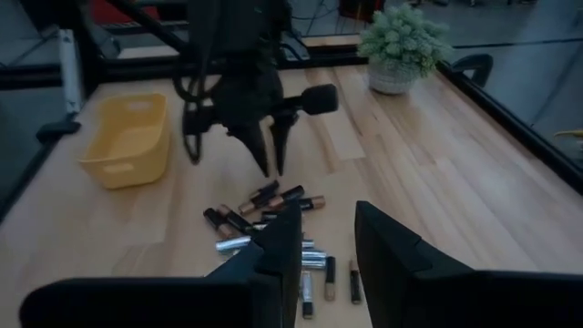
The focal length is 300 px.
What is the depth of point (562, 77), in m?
2.367
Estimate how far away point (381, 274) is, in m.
0.077
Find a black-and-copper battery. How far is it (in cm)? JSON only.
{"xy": [294, 194], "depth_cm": 37.2}
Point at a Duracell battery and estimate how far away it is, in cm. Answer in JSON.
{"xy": [217, 221], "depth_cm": 33.9}
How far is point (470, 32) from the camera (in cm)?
312.0
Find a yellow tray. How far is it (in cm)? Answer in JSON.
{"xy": [124, 159], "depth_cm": 35.5}
